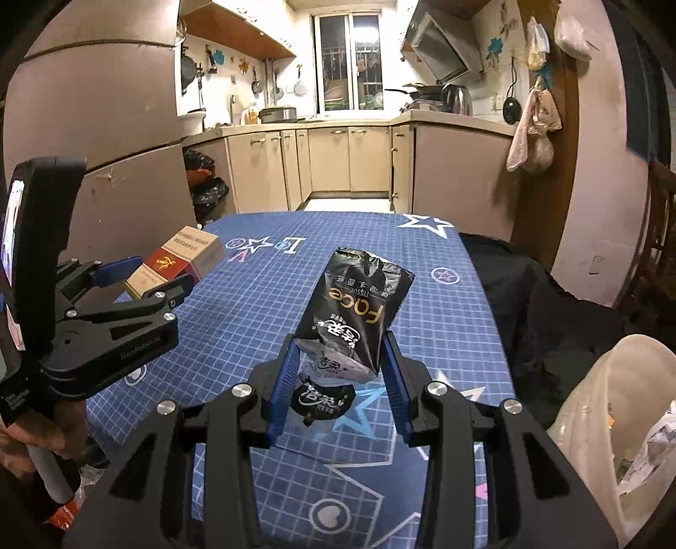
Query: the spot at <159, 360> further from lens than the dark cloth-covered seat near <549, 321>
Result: no
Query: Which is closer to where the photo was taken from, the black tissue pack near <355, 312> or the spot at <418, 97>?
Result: the black tissue pack near <355, 312>
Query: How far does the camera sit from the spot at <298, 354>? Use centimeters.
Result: 11.3 centimeters
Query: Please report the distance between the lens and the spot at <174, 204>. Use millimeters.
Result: 640 millimeters
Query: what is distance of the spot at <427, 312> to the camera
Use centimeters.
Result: 28.4 centimeters
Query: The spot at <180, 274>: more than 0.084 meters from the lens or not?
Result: yes
